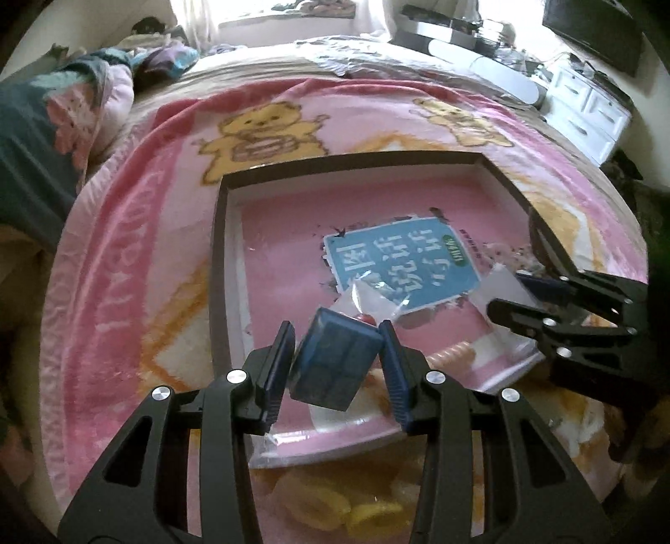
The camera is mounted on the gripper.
From this vantage point, how far off is the small dark blue box at <335, 368>? Reply in plain English.
I'd say 10.1 centimeters.
The shallow dark-rimmed tray at <218, 268> is less than 7 centimeters from camera, true?
no
depth of the pink bear-print blanket at <138, 260>
Reply in plain English.
About 20.0 centimeters from the camera.
At what distance from the camera does the pink book at <284, 260> appear? Reply in plain English.
Looks like 20.3 centimeters.
If I drew a straight line from the point at <438, 199> to the shallow dark-rimmed tray at <218, 268>, how long would it be? Reply in plain English.
About 22.4 centimeters.
Does the point at <514, 83> appear deeper in the image than the point at <331, 131>?
yes
How far from the camera would you say the point at <456, 157> is? Reply in plain English.
Roughly 26.1 centimeters from the viewpoint.
From where this photo was taken, how far away is the point at <438, 199>? Reply in plain English.
It's 25.5 centimeters away.
